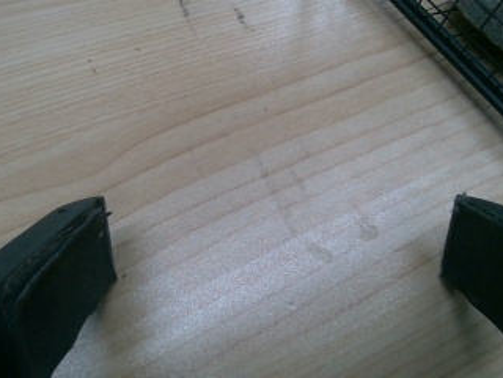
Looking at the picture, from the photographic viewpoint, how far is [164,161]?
0.367ft

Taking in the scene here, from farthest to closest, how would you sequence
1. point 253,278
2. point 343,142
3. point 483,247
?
point 343,142 → point 253,278 → point 483,247

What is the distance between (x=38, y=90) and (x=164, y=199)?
0.068 meters

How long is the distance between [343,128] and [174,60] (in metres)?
0.070

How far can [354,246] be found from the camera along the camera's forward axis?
101 mm

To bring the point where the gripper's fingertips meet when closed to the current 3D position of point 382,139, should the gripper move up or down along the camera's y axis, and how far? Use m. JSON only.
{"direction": "up", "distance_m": 0.025}

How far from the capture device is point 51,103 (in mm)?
121

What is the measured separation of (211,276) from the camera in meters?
0.096

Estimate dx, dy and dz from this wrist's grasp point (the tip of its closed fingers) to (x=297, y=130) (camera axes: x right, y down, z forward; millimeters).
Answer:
(10, -28, 5)

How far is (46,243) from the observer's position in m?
0.061

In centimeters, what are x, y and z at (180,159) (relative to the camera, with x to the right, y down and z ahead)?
(-2.4, -1.0, 11.2)

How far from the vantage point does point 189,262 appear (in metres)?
0.097

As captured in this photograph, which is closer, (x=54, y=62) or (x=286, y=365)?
(x=286, y=365)

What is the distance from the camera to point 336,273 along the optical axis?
0.319 ft

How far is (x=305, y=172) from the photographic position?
0.367ft

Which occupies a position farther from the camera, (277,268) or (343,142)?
(343,142)

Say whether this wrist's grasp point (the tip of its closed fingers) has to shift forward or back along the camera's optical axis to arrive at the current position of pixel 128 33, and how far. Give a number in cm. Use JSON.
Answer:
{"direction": "forward", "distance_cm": 2.4}

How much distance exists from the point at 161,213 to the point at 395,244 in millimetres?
70

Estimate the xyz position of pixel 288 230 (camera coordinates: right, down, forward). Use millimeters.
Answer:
(11, 12, 103)

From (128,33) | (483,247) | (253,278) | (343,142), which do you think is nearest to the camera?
(483,247)

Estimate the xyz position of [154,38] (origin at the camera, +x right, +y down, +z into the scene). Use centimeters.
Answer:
(-3.9, -6.1, 13.7)

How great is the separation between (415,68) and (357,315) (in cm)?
9.7

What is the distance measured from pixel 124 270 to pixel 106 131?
0.050 m

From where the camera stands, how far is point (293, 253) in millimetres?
100

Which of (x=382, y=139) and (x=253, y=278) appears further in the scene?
(x=382, y=139)

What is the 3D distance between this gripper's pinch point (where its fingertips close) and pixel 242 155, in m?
0.021

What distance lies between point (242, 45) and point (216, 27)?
0.050 ft
